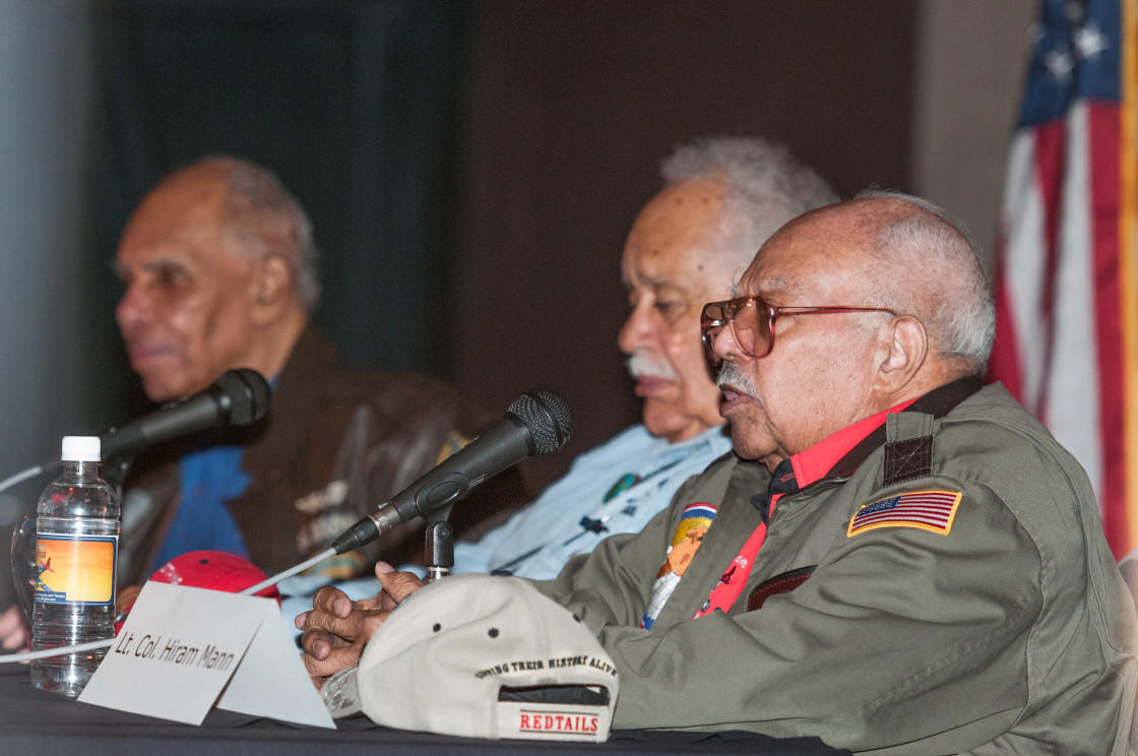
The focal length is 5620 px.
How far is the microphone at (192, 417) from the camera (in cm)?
477.6
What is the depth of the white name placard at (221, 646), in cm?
427.4
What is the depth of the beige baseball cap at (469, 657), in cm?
422.3
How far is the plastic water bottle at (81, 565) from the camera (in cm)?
447.3
